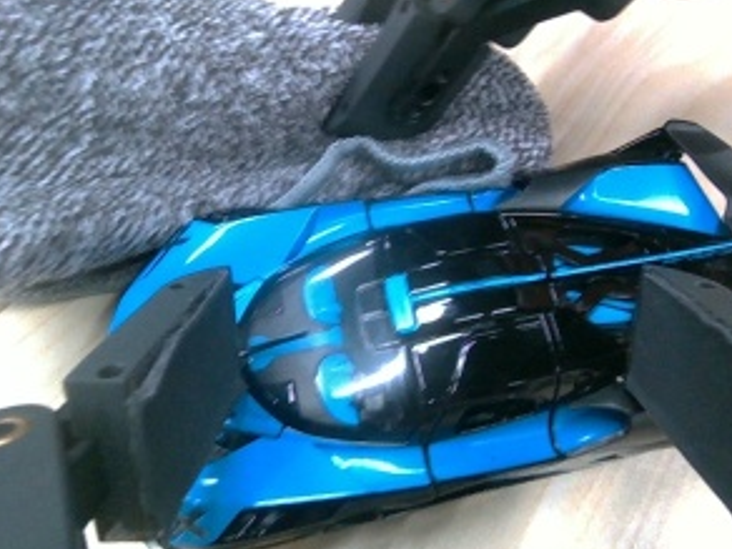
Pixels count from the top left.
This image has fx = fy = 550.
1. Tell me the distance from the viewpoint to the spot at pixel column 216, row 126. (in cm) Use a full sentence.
From the viewpoint of this photo, the spot at pixel column 216, row 126 is 12.0 centimeters away.
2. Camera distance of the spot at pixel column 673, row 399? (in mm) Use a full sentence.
The estimated depth of the spot at pixel column 673, row 399 from the camera is 77 millimeters.
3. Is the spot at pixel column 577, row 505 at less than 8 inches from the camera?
Yes.
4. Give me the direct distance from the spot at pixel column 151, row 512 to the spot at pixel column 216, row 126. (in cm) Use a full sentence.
Between the spot at pixel column 151, row 512 and the spot at pixel column 216, row 126, the distance is 8.3 centimeters.
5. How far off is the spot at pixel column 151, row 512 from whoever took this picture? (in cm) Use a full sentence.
The depth of the spot at pixel column 151, row 512 is 6.4 centimeters.
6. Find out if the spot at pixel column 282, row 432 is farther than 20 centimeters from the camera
No.
